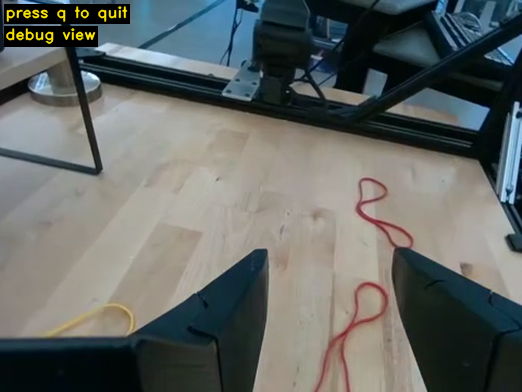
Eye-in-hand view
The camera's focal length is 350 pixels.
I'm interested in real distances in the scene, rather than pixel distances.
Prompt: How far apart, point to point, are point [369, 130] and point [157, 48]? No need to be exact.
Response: Approximately 295 cm.

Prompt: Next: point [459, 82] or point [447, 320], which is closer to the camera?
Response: point [447, 320]

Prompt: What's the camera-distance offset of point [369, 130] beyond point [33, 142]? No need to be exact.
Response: 10 cm, approximately.

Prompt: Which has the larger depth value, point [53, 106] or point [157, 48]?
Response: The farther one is point [157, 48].

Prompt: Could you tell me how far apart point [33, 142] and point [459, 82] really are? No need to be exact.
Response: Close to 77 cm.

